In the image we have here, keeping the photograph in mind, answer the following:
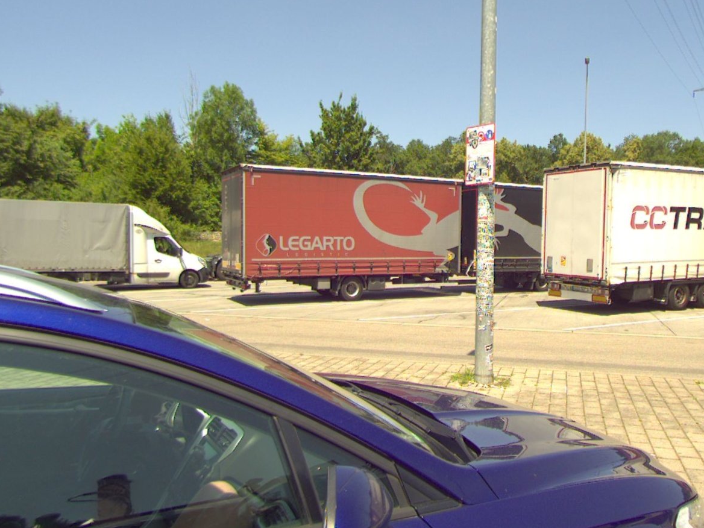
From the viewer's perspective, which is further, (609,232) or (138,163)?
(138,163)

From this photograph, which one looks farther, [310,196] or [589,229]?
[310,196]

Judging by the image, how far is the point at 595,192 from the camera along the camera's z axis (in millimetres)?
15523

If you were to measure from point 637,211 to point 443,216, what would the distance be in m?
6.68

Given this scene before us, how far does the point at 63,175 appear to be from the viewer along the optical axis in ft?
134

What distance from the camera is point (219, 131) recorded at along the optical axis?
42.3m

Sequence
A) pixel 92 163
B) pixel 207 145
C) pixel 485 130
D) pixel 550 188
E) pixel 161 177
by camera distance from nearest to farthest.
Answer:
pixel 485 130, pixel 550 188, pixel 161 177, pixel 207 145, pixel 92 163

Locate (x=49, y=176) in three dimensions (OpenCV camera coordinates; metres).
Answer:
(-19.08, -5.34, 39.72)

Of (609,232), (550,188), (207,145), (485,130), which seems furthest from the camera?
(207,145)

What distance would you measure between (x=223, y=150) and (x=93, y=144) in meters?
11.2

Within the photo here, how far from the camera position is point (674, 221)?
54.0 ft

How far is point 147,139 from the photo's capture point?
3914 centimetres

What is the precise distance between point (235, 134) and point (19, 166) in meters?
13.1

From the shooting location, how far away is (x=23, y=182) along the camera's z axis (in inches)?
1515

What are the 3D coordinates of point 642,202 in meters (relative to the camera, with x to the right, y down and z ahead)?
(8.05, -1.62, 15.80)

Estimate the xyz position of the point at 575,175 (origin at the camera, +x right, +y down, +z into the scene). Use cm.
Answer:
(624, -237, 1607)

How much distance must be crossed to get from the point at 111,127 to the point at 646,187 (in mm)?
41472

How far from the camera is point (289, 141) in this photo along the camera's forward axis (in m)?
46.4

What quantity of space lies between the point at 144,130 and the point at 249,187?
2378 centimetres

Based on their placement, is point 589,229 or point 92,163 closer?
point 589,229

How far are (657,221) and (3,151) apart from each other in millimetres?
36671

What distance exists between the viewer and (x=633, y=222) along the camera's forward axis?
15.7m

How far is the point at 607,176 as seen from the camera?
600 inches
